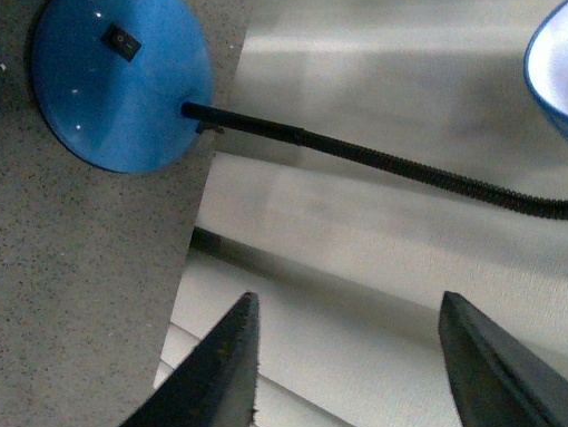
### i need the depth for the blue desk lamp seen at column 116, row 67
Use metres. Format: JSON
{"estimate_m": 0.293}

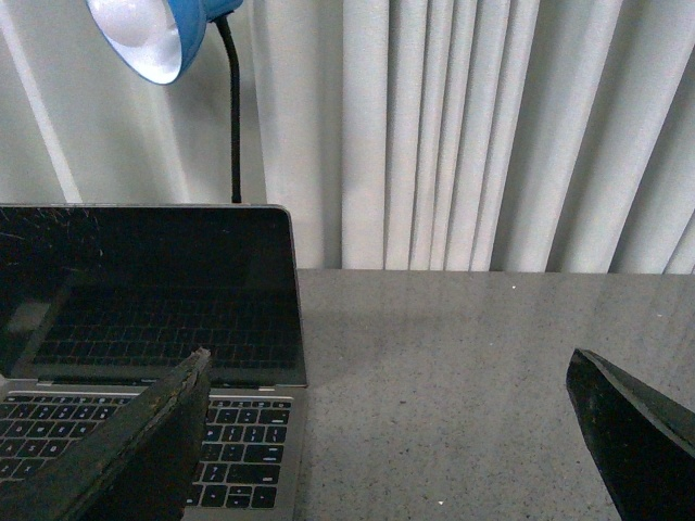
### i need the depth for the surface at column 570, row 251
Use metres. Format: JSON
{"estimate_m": 0.620}

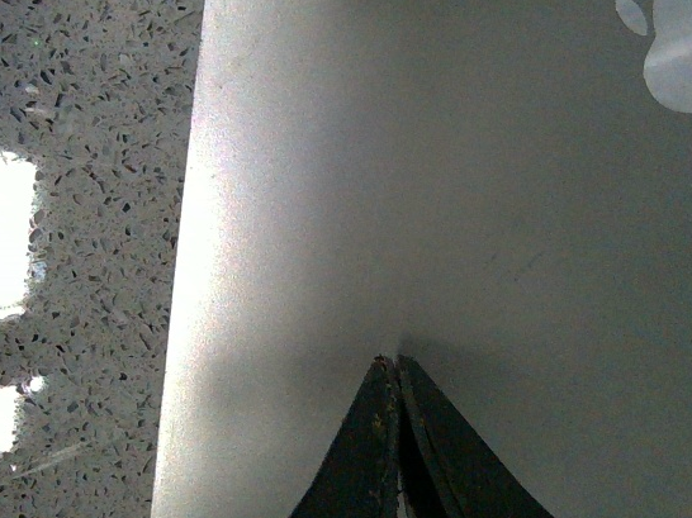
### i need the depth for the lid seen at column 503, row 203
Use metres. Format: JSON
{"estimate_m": 0.105}

